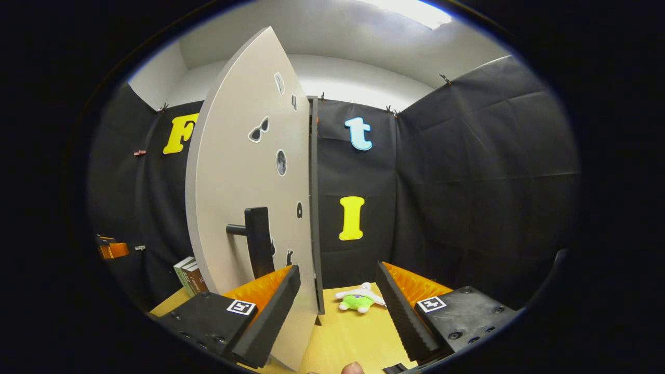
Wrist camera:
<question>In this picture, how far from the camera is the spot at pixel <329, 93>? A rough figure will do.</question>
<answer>About 102 cm.</answer>
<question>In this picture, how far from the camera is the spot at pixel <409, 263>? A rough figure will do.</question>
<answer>About 92 cm.</answer>
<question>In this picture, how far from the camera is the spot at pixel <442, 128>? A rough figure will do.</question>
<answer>About 70 cm.</answer>
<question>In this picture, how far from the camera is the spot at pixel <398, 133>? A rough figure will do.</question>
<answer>About 112 cm.</answer>
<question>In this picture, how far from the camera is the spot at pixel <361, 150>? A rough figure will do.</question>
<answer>About 104 cm.</answer>
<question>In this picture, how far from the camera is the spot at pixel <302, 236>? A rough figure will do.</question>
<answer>About 35 cm.</answer>
